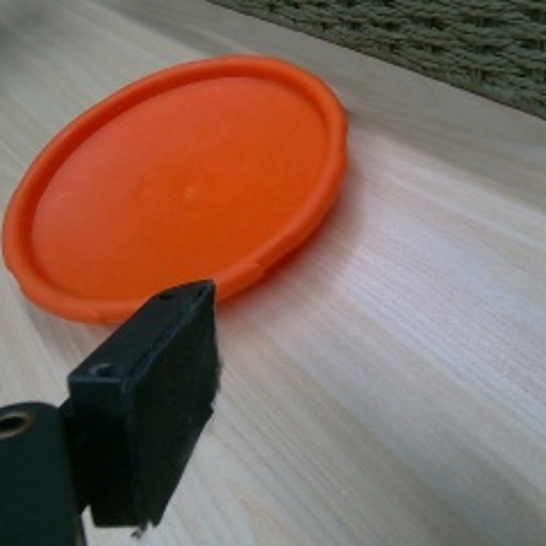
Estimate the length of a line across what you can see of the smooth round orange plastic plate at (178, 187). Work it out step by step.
True size ≈ 14.8 cm
Opposite edges: (4, 225), (344, 150)
Size in the image = √((344 - 4)² + (225 - 150)²) = 348 px
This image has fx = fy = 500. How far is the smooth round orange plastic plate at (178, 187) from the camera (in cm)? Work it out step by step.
Distance from the camera = focal length × true size / size in the image = 500 × 14.8 / 348 = 21.3 cm
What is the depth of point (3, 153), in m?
0.288
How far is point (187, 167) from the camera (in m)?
0.231
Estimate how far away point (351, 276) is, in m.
0.181
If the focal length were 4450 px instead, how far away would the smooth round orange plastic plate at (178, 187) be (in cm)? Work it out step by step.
Distance from the camera = focal length × true size / size in the image = 4450 × 14.8 / 348 = 189.3 cm
